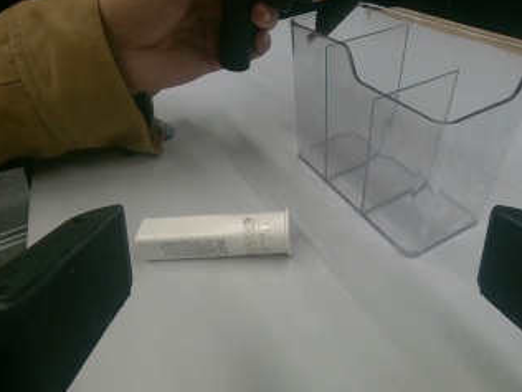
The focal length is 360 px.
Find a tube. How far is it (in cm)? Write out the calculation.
Position in the image: (213, 237)
Endpoints: (135, 240), (287, 232)
Size in the image = √((287 - 135)² + (240 - 232)²) = 152 px
True size ≈ 8.6 cm
Distance from the camera = focal length · true size / size in the image = 360 · 8.6 / 152 = 20.4 cm
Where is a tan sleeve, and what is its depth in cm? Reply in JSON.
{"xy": [15, 86], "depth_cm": 24.2}
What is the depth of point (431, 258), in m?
0.200
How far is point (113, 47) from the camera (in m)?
0.250
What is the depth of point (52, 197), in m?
0.272
